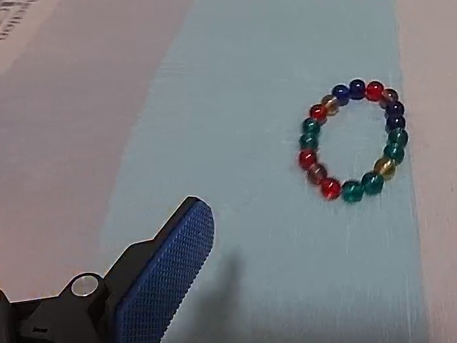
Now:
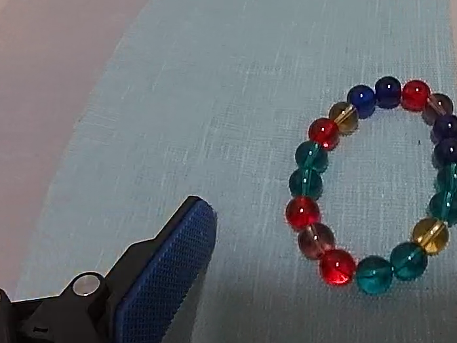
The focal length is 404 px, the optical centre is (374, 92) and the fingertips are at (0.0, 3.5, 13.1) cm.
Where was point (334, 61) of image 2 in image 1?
[322, 71]
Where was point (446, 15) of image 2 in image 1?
[396, 39]
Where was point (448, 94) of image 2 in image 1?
[396, 90]
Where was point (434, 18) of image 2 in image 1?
[387, 42]
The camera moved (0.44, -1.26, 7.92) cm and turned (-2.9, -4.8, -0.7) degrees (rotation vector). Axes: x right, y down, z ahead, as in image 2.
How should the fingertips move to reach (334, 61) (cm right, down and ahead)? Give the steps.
Match in image 1: (322, 71)
Lens distortion: small
Corrected for the turn = (322, 71) rotated by (2.9, 4.8, 0.7) degrees = (356, 50)
Shift in x = 356 − 334 = 22 px
Pixels from centre = 356 − 374 = -18 px
Depth = (focal length × move right − pixels from centre × move ahead) / shift = (404 × 0.44 − (-18) × 7.92) / 22 = (177.76 − (-142.56)) / 22 = 320.32 / 22 = 14.6 cm
Right of the camera = (x − centre x) × depth / focal length = (334 − 374) × 14.6 / 404 = -1.4 cm
Down from the camera = (y − centre y) × depth / focal length = (61 − 92) × 14.6 / 404 = -1.1 cm
From the fingertips = (right, down, depth) − fingertips = (-1.4, -1.1, 14.6) − (0.0, 3.5, 13.1) = (-1.4, -4.6, 1.5) cm
Between the fingers? no
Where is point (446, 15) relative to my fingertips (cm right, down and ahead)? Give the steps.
Match in image 1: (396, 39)
Lens distortion: too large to triangulate
Depth by eye ≈ 16.7 cm
Right of the camera ≈ 3.1 cm
Down from the camera ≈ -3.3 cm
From the fingertips = (right, down, depth) − fingertips = (3.1, -3.3, 16.7) − (0.0, 3.5, 13.1) = (3.1, -6.8, 3.6) cm
Between the fingers? no
